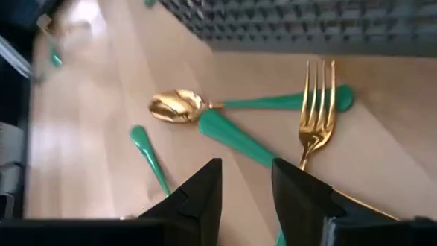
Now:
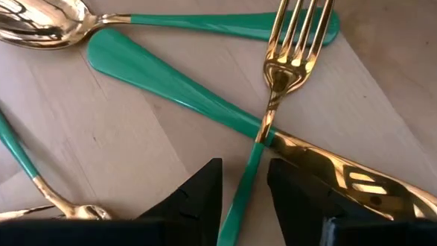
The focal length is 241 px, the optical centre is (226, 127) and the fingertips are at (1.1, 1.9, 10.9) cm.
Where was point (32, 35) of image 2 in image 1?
[176, 117]
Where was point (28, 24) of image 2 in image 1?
[175, 112]
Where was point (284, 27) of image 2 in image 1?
[310, 104]
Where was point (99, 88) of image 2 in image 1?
[206, 143]
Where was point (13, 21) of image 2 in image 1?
[169, 111]
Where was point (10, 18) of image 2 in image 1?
[168, 110]
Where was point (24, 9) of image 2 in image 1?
[174, 104]
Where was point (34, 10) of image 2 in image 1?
[178, 104]
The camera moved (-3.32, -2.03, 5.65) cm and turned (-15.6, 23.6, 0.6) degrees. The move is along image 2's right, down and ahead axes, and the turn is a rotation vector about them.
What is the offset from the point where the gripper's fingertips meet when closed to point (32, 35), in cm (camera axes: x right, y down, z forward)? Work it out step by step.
In image 1: (176, 117)
Lens distortion: small, but the shift is too small to rely on once the turn is undone
Estimated depth ≈ 11.4 cm
Right of the camera = (x - centre x) * depth / focal length = (32 - 226) * 11.4 / 241 = -9.2 cm
Down from the camera = (y - centre y) * depth / focal length = (35 - 127) * 11.4 / 241 = -4.4 cm
From the fingertips = (right, down, depth) - fingertips = (-9.2, -4.4, 11.4) - (1.1, 1.9, 10.9) = (-10.3, -6.3, 0.5) cm
Between the fingers? no
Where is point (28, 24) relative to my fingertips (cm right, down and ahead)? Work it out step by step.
In image 1: (175, 112)
Lens distortion: small, but the shift is too small to rely on once the turn is undone
Estimated depth ≈ 11.3 cm
Right of the camera = (x - centre x) * depth / focal length = (28 - 226) * 11.3 / 241 = -9.3 cm
Down from the camera = (y - centre y) * depth / focal length = (24 - 127) * 11.3 / 241 = -4.8 cm
From the fingertips = (right, down, depth) - fingertips = (-9.3, -4.8, 11.3) - (1.1, 1.9, 10.9) = (-10.4, -6.7, 0.4) cm
Between the fingers? no
